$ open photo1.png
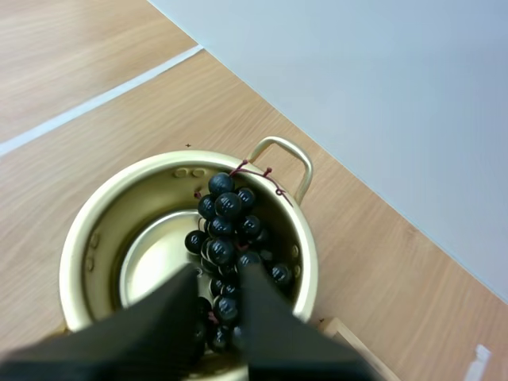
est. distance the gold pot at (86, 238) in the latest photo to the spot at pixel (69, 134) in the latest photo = 6 inches
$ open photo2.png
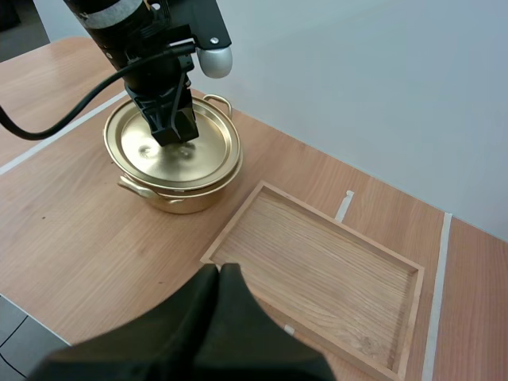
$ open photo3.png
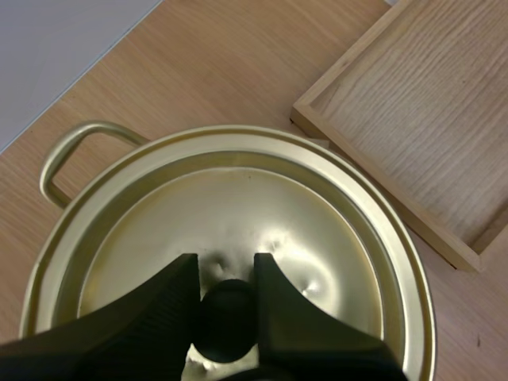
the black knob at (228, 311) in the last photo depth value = 4 inches
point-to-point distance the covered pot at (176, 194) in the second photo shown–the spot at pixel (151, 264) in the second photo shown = 4 inches
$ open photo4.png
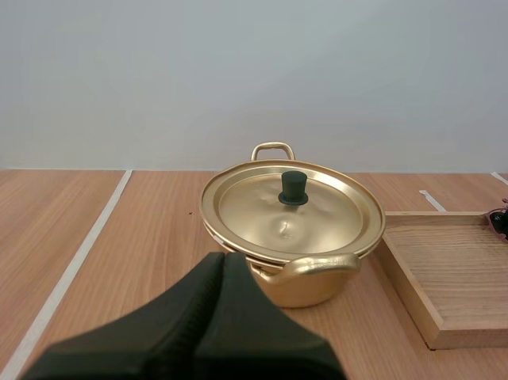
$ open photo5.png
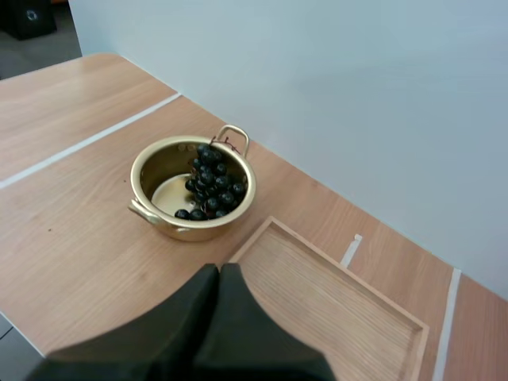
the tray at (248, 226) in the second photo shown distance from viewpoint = 17 inches
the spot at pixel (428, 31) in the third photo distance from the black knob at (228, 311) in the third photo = 10 inches
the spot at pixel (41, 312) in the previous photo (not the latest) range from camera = 10 inches
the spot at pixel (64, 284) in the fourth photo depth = 11 inches
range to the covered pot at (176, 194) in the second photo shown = 14 inches
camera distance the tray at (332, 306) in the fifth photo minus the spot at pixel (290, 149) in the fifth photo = -6 inches
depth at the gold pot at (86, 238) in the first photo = 8 inches
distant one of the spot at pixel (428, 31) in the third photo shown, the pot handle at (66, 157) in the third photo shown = the spot at pixel (428, 31) in the third photo shown
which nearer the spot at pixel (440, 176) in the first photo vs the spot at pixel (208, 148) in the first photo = the spot at pixel (440, 176) in the first photo
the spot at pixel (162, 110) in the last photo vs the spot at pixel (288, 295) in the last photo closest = the spot at pixel (288, 295) in the last photo
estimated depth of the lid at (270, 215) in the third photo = 6 inches
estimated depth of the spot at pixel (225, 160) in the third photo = 6 inches
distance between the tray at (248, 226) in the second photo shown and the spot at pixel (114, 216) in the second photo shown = 7 inches
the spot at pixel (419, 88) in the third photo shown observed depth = 9 inches
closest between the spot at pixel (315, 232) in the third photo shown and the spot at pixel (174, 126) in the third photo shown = the spot at pixel (315, 232) in the third photo shown
